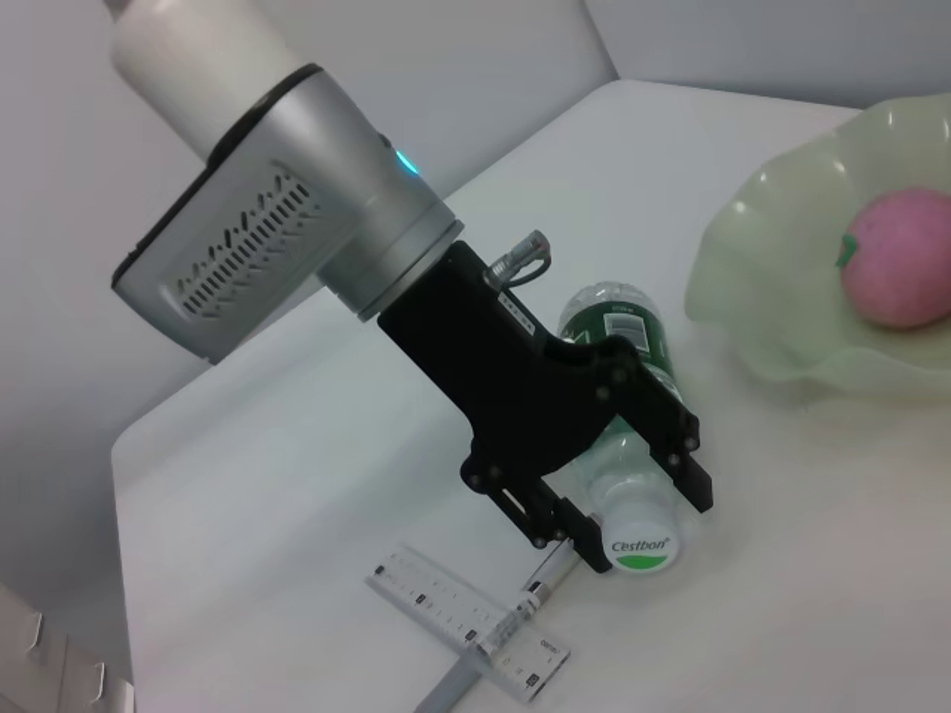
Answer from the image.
> Estimate depth: the bottle seen at (632,493). [mm] Return JSON.
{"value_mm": 385}
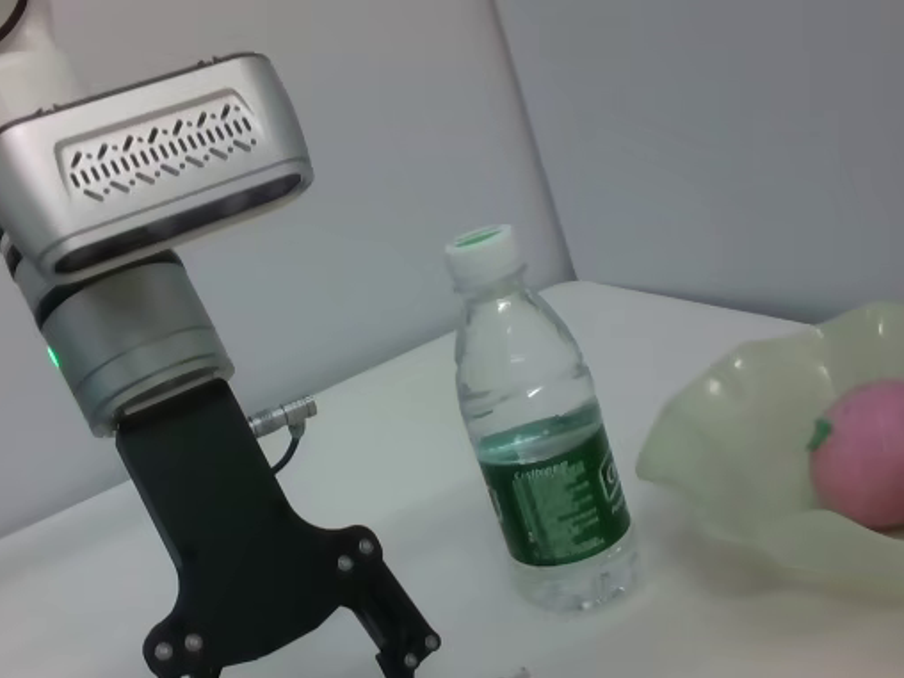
> Estimate depth: the bottle seen at (529,401). [mm] Return JSON.
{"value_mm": 460}
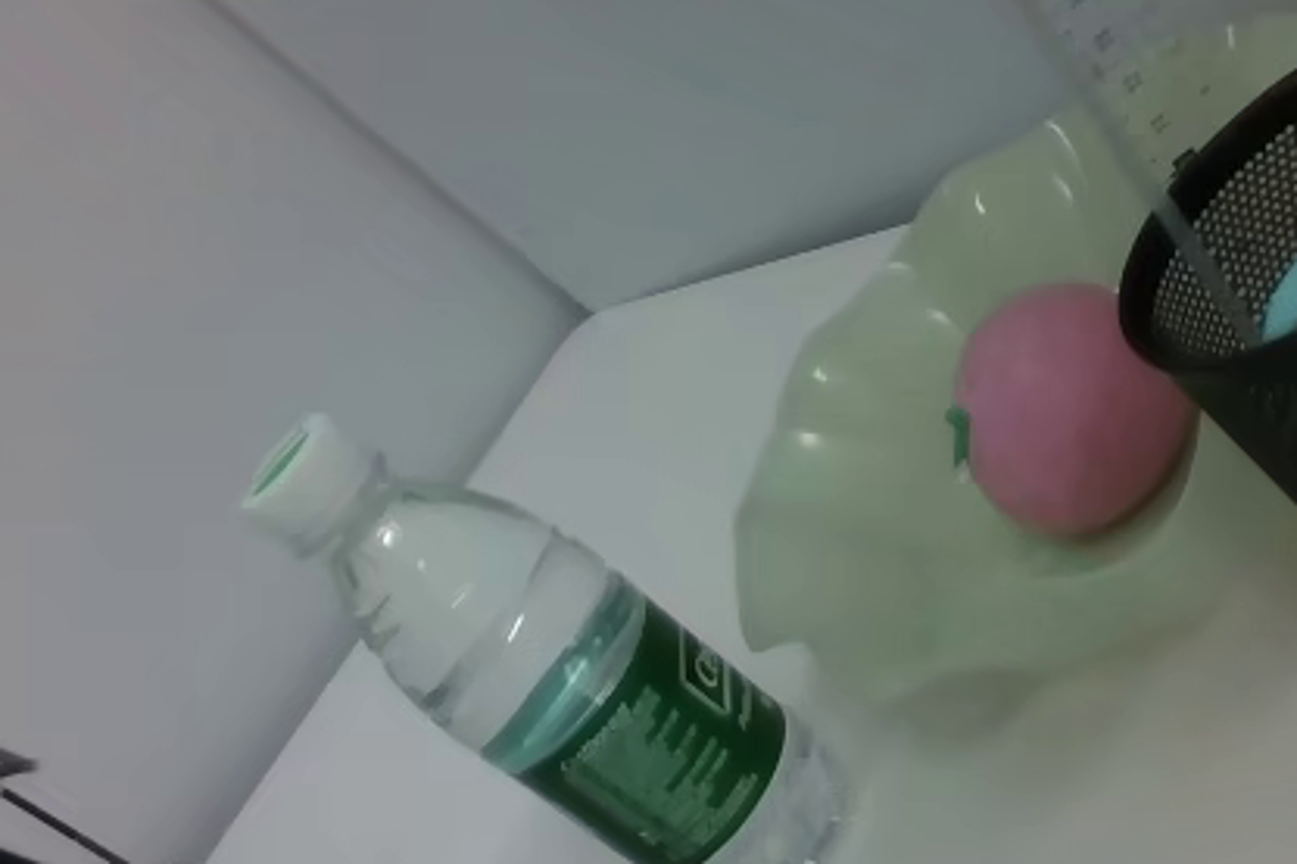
> Estimate depth: the bottle seen at (528,647). [mm] Return JSON.
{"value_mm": 469}
